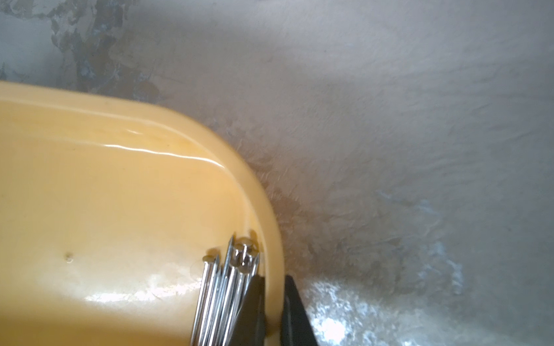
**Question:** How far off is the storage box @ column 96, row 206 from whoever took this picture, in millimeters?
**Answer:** The camera is 130 mm from the storage box @ column 96, row 206.

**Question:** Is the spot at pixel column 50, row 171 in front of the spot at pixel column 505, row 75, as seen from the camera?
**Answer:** nope

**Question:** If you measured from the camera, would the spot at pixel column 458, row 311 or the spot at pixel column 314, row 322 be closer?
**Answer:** It looks like the spot at pixel column 458, row 311 is nearer.

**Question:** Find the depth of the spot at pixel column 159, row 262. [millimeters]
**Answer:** Roughly 130 mm.

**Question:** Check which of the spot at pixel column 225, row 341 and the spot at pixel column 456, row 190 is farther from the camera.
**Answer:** The spot at pixel column 225, row 341 is the farther one.

